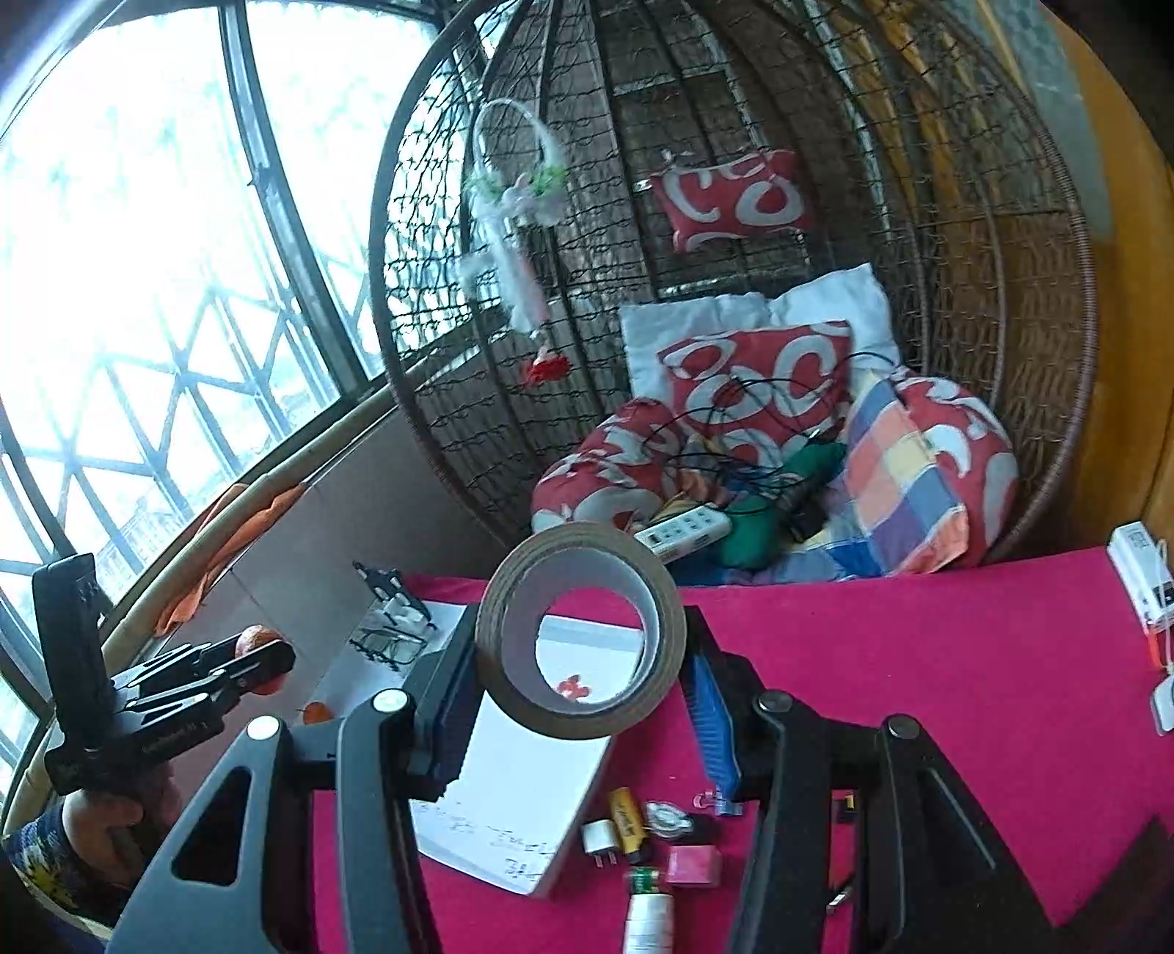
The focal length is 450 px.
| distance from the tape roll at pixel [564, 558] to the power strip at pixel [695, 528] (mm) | 469 |
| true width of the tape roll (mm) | 49 |
